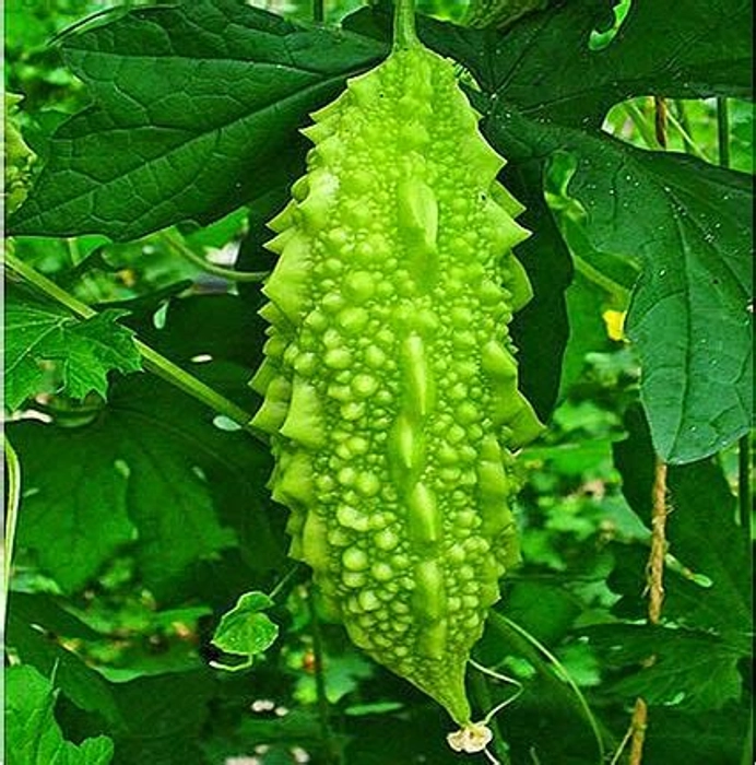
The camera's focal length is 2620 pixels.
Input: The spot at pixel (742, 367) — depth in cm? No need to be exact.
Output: 68 centimeters
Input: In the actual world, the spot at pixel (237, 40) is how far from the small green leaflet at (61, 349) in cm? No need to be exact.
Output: 10 centimeters
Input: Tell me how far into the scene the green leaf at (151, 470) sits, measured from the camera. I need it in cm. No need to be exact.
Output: 88 centimeters
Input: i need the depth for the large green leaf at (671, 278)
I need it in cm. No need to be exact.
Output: 69 centimeters
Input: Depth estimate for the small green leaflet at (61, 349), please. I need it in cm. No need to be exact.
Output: 71 centimeters
